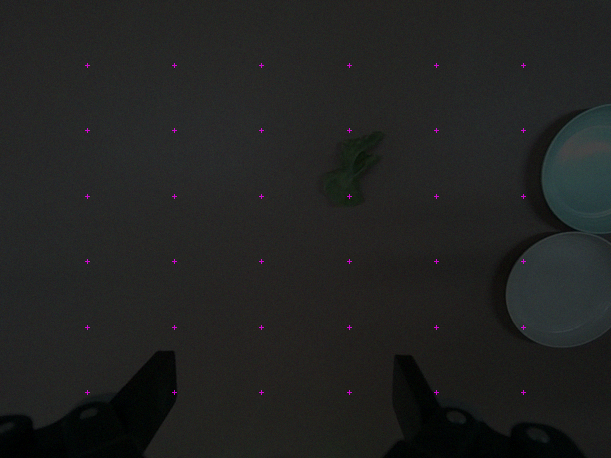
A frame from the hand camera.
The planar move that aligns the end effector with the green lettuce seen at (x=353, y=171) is 0.08m to the right and 0.12m up.
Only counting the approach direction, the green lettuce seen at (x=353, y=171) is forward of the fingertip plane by 0.41m.
